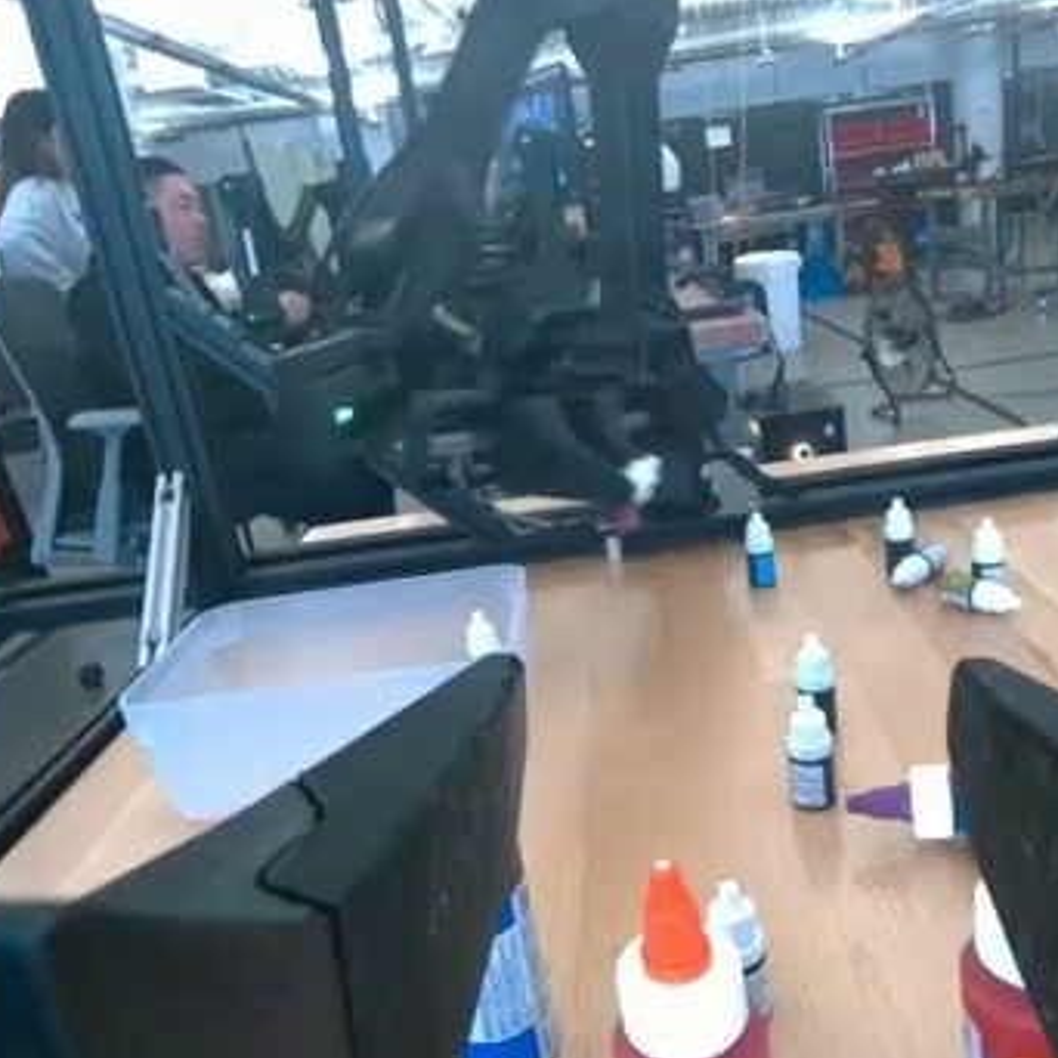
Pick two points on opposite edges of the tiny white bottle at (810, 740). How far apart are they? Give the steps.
Actual size ≈ 4.7 cm
Endpoints: (810, 697), (810, 808)
Size in the image = 808 − 697 = 111 px
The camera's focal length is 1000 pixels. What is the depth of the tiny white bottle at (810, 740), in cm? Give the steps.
Distance = focal length × actual size / size in the image = 1000 × 4.7 / 111 = 42.3 cm
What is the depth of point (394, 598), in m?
0.565
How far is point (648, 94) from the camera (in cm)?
65.9
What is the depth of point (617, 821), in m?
0.434
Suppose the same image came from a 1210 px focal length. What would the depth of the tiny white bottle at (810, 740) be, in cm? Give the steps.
Distance = focal length × actual size / size in the image = 1210 × 4.7 / 111 = 51.2 cm
